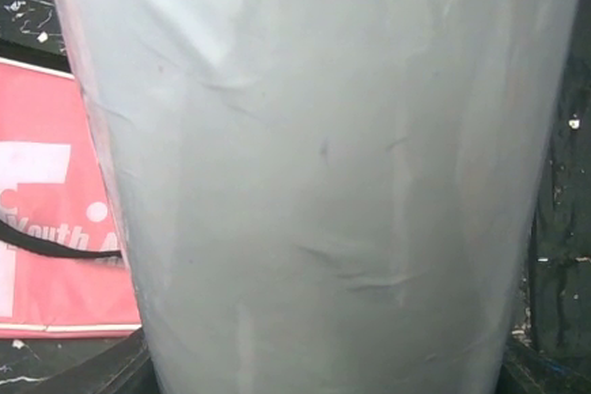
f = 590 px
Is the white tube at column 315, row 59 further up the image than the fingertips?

Yes.

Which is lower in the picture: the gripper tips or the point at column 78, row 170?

The gripper tips are lower in the picture.

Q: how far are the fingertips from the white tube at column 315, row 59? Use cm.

I'd put it at 9.9 cm.

